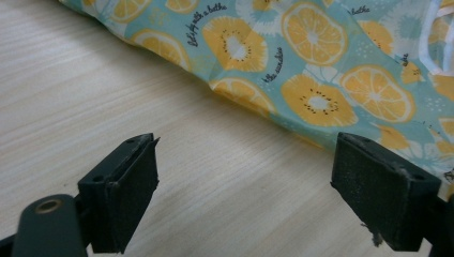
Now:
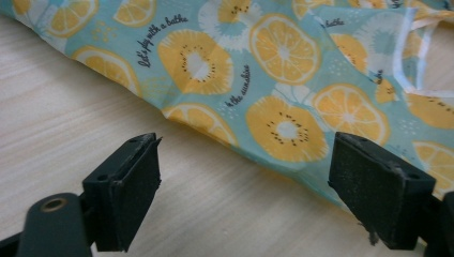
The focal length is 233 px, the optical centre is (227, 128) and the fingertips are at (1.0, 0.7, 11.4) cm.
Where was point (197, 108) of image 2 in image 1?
[239, 81]
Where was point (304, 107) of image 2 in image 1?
[333, 85]
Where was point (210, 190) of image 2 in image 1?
[249, 154]
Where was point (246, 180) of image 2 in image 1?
[281, 147]
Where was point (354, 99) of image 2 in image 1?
[380, 79]
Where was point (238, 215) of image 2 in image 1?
[275, 176]
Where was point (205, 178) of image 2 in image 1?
[243, 145]
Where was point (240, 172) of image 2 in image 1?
[275, 140]
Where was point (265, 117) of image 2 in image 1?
[297, 92]
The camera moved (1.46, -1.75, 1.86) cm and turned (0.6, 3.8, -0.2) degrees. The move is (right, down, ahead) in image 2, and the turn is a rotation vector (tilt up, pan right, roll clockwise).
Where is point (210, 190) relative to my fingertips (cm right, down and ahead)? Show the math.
Same point in image 1: (249, 154)
Lens distortion: small
With the camera's turn undone = (249, 154) rotated by (-0.6, -3.8, 0.2) degrees = (233, 156)
Shift in y = 156 - 190 = -34 px
Pixels from centre = 156 - 128 = 28 px
Depth = (focal length · move down - pixels from centre · move ahead) / shift = (233 · (-1.75) - 28 · 1.86) / (-34) = (-407.75 - 52.08) / (-34) = -459.83 / (-34) = 13.5 cm
Right of the camera = (x - centre x) · depth / focal length = (210 - 227) · 13.5 / 233 = -1.0 cm
Down from the camera = (y - centre y) · depth / focal length = (190 - 128) · 13.5 / 233 = 3.6 cm
From the fingertips = (right, down, depth) - fingertips = (-1.0, 3.6, 13.5) - (1.0, 0.7, 11.4) = (-2.0, 2.9, 2.1) cm
Between the fingers? no
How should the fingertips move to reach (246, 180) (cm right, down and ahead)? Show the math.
Same point in image 1: (281, 147)
Lens distortion: small
With the camera's turn undone = (281, 147) rotated by (-0.6, -3.8, 0.2) degrees = (265, 149)
Shift in y = 149 - 180 = -31 px
Pixels from centre = 149 - 128 = 21 px
Depth = (focal length · move down - pixels from centre · move ahead) / shift = (233 · (-1.75) - 21 · 1.86) / (-31) = (-407.75 - 39.06) / (-31) = -446.81 / (-31) = 14.4 cm
Right of the camera = (x - centre x) · depth / focal length = (246 - 227) · 14.4 / 233 = 1.2 cm
Down from the camera = (y - centre y) · depth / focal length = (180 - 128) · 14.4 / 233 = 3.2 cm
From the fingertips = (right, down, depth) - fingertips = (1.2, 3.2, 14.4) - (1.0, 0.7, 11.4) = (0.2, 2.5, 3.0) cm
Between the fingers? no
